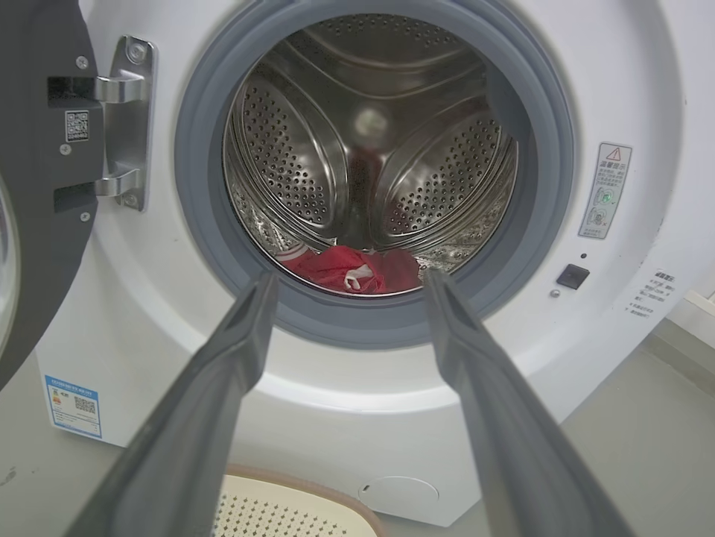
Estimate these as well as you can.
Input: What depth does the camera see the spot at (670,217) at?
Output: Roughly 11.6 inches.
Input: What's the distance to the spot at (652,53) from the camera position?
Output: Roughly 9.6 inches.
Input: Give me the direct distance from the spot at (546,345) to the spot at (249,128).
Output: Roughly 23.9 inches.
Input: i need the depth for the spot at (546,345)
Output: Roughly 15.1 inches.
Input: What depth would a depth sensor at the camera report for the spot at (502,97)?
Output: Roughly 12.3 inches.
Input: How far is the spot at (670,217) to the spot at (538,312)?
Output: Roughly 5.5 inches.
